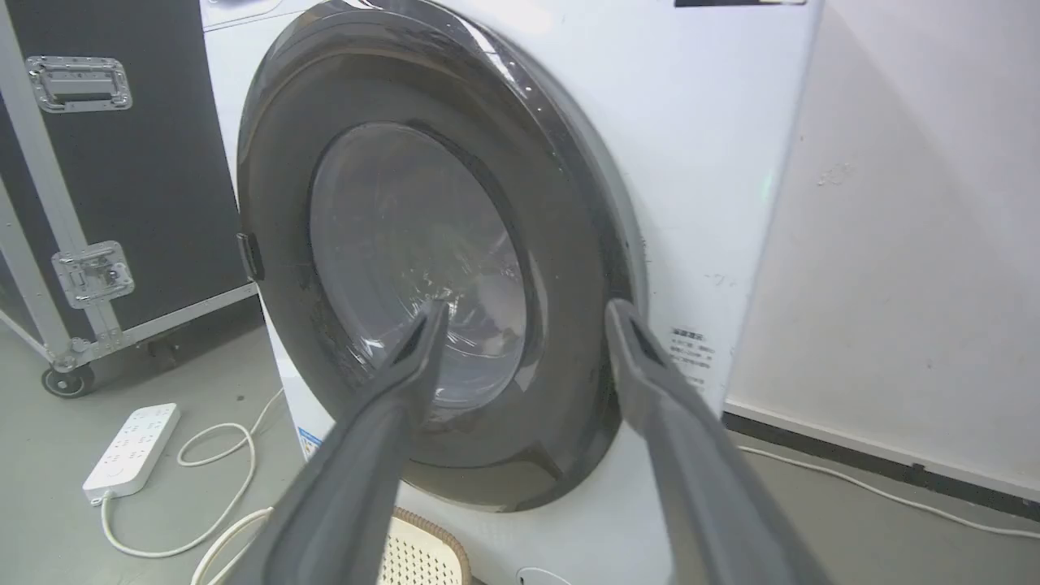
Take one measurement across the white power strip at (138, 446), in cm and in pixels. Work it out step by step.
Actual size ≈ 23.1 cm
Edge pixels: (105, 497), (167, 403)
Size in the image = √((167 - 105)² + (497 - 403)²) = 113 px
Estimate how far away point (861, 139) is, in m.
0.586
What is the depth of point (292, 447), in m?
0.811
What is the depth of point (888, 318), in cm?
64.2
